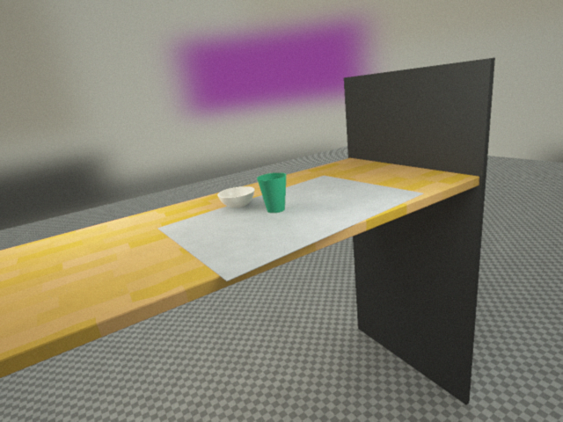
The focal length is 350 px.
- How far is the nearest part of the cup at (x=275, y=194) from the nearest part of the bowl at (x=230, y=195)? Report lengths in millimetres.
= 56
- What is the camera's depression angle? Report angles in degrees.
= 19
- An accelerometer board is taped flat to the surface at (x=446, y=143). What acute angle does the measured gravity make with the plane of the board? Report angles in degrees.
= 0
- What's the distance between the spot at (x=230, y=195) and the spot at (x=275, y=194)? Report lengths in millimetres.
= 220
